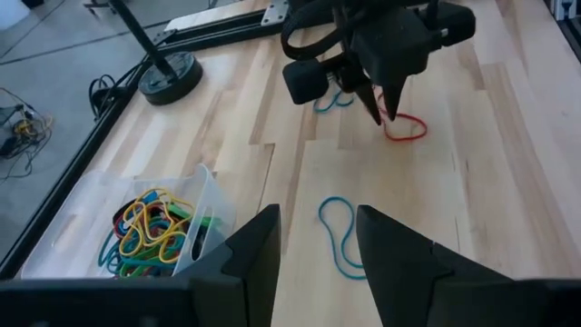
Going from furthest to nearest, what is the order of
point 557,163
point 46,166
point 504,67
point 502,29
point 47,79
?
point 47,79
point 46,166
point 502,29
point 504,67
point 557,163

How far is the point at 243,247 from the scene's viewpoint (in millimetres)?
71

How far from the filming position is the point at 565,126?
29.8 cm

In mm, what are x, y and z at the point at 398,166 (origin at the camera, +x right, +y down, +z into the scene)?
(119, 1, 330)

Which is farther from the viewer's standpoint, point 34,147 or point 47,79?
point 47,79

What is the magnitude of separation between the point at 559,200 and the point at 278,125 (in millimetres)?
323

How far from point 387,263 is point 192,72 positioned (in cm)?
55.6

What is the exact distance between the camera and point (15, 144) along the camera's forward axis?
8.368ft

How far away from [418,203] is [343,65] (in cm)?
16.0

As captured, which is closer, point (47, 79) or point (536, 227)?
point (536, 227)

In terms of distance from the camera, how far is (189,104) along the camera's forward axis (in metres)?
0.533

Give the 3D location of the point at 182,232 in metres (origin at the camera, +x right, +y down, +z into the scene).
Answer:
(-0.115, 0.069, 0.303)

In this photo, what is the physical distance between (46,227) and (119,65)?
292.1cm

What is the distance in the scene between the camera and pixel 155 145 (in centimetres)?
49.2

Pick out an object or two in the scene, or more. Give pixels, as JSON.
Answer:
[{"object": "teal rubber band", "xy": [340, 238]}]

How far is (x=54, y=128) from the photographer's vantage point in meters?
2.513

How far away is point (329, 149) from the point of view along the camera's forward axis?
0.374m

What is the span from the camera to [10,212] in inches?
79.39
